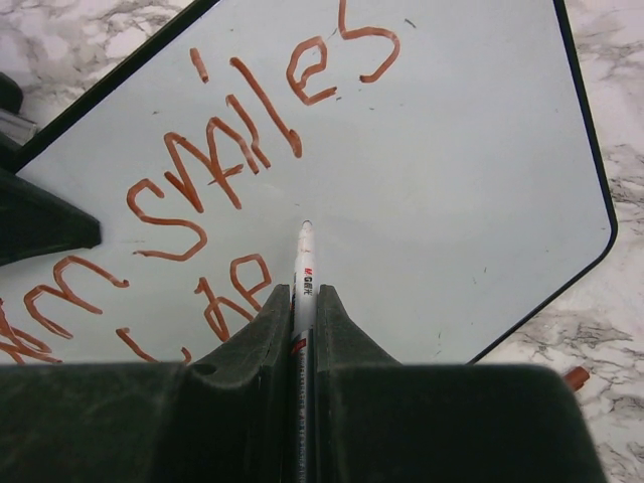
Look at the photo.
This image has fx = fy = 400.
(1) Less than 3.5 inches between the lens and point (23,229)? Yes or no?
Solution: No.
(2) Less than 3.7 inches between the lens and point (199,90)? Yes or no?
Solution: No.
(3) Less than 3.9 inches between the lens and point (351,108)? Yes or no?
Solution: No.
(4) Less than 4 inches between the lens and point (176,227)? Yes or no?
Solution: No.
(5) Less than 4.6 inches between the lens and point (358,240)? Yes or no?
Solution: No.
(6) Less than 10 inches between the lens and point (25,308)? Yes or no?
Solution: Yes.
